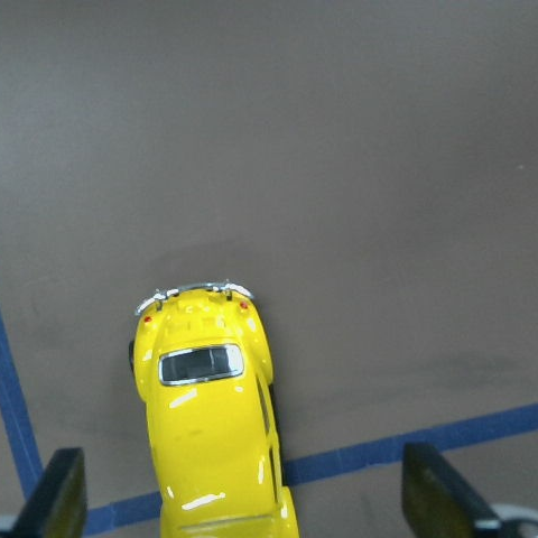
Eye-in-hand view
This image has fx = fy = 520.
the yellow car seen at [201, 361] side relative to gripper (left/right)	left
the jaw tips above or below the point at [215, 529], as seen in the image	above
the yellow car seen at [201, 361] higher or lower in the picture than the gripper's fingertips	higher
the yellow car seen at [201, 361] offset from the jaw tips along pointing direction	0.009m
